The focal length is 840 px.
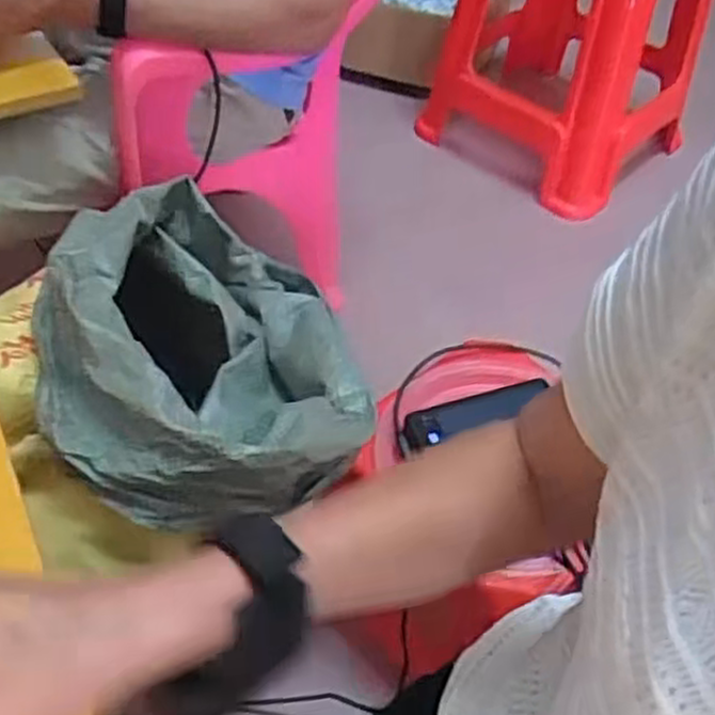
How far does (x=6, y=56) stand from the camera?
76.2 centimetres

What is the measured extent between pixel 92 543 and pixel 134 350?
15.4 cm

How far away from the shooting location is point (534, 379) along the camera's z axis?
0.843m

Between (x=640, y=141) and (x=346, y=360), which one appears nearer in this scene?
(x=346, y=360)

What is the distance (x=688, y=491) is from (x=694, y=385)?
0.109 feet

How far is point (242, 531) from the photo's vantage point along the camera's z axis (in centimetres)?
32.6

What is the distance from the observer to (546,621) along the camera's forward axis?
49.5cm

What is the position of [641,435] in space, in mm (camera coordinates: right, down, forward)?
(96, 27, 282)

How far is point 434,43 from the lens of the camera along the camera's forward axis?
156.8cm

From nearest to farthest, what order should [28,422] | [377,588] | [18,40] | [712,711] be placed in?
[712,711], [377,588], [28,422], [18,40]

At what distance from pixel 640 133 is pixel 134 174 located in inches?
38.70

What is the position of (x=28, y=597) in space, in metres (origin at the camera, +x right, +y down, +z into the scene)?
(-0.116, 0.084, 0.294)

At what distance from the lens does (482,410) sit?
0.802m

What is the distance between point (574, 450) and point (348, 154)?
1325 millimetres

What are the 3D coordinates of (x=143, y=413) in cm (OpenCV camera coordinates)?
(-14.6, 3.8, 57.2)

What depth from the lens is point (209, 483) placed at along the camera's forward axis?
0.582 metres

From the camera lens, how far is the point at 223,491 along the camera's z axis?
1.958 feet

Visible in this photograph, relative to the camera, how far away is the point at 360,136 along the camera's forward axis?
162.6 cm

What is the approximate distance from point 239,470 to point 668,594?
36.5 centimetres

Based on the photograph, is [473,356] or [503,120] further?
[503,120]

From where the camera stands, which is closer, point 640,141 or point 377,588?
point 377,588

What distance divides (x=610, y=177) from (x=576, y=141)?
0.093 meters

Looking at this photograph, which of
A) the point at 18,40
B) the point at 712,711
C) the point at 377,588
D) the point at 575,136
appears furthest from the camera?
the point at 575,136
